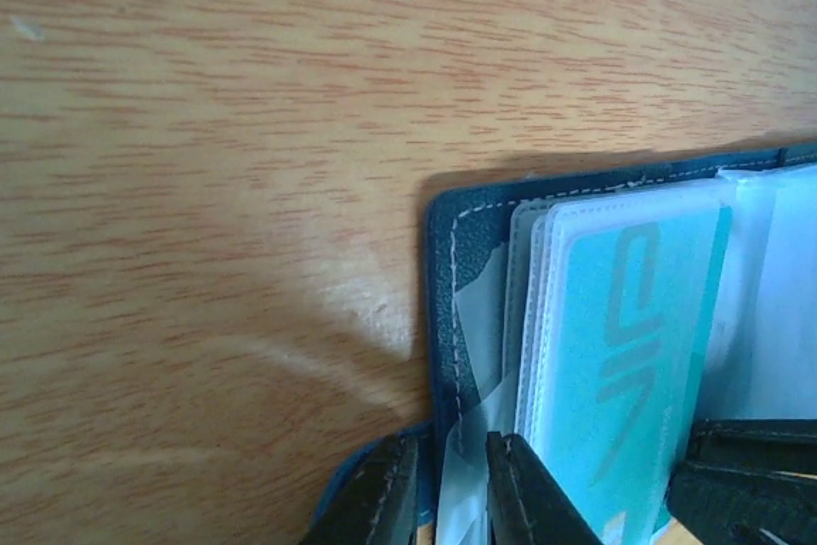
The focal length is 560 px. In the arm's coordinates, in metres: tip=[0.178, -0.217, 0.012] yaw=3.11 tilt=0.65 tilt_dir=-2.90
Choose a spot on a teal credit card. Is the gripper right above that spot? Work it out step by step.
Teal credit card: at (633, 288)
Going straight down, the gripper lands at: (445, 459)
Offset right in the picture ~ 0.037 m
Offset up in the picture ~ 0.027 m
Picture right, in the arm's axes = (cos(yaw), sin(yaw)) = (cos(3.11), sin(3.11)) = (-1.000, 0.032)
Picture up, in the arm's axes = (-sin(yaw), cos(yaw)) = (-0.032, -1.000)
Move = offset right * picture right + offset up * picture up = 0.037 * (-1.000, 0.032) + 0.027 * (-0.032, -1.000) = (-0.038, -0.026) m
Target = tip + move = (0.178, -0.217) + (-0.038, -0.026) = (0.140, -0.243) m
Distance to move = sqrt((-0.038)**2 + (-0.026)**2) = 0.046 m
Lined up (within 0.02 m)? 0.046 >= 0.02, so no
